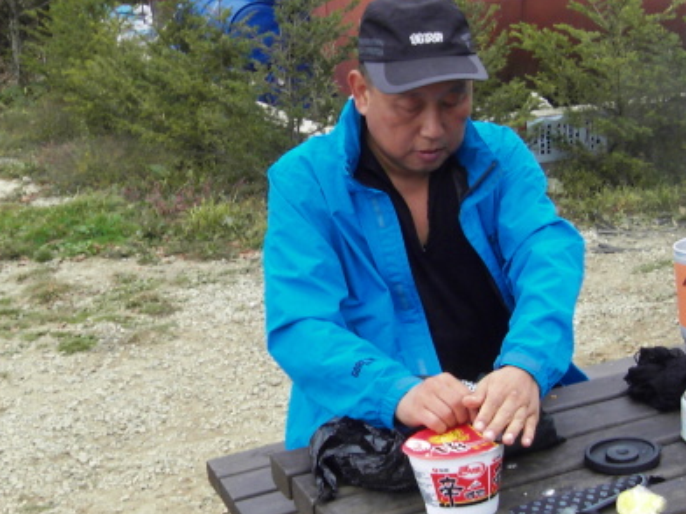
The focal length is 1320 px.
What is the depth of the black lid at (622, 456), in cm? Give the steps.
Opposite edges: (584, 455), (661, 455)
Actual size ~ 14.9 cm
Size in pixels = 661 - 584 = 77 px
Depth = focal length * actual size / size in pixels = 1320 * 14.9 / 77 = 255.4 cm
